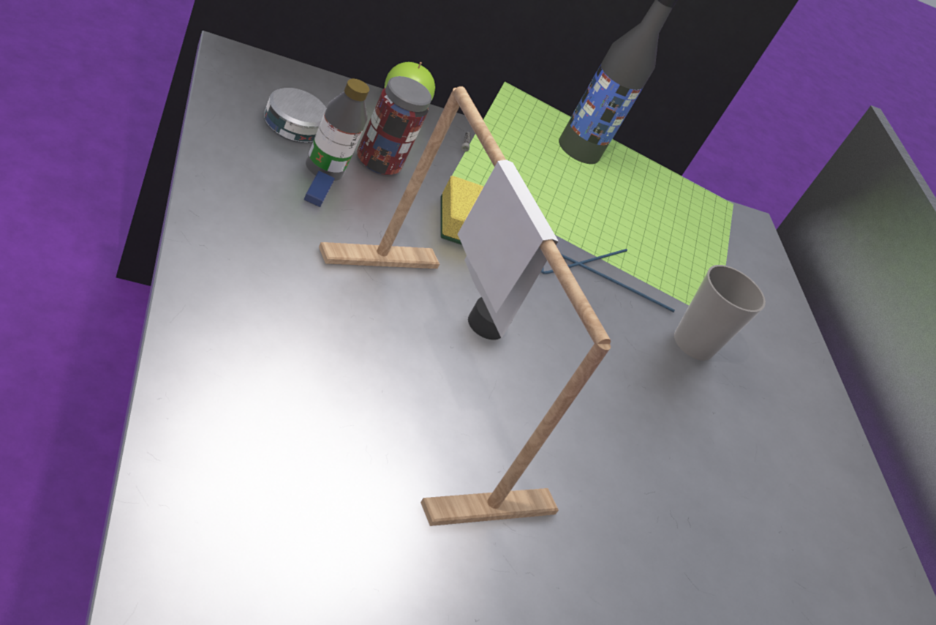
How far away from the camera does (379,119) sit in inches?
60.00

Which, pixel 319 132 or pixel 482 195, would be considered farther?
pixel 319 132

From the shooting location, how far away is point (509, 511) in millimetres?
1202

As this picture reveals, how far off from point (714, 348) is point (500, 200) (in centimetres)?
50.8

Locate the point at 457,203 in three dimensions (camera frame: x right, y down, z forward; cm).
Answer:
(-1.4, -14.8, 152.8)

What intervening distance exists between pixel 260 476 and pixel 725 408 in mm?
681

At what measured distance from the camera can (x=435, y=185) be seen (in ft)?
5.286

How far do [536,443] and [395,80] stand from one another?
61.5cm

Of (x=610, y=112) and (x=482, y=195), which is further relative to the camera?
(x=610, y=112)

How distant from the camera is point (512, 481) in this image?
3.830 ft

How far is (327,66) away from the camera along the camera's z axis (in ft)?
6.880

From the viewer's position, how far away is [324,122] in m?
1.472

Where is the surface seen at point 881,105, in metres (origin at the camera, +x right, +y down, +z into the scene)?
(1.866, -0.932, 5.079)

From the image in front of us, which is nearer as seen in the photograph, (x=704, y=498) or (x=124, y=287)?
(x=704, y=498)

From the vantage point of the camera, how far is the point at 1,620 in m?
1.779

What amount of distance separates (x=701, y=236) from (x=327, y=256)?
703 mm

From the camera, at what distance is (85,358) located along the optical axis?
221.9 centimetres
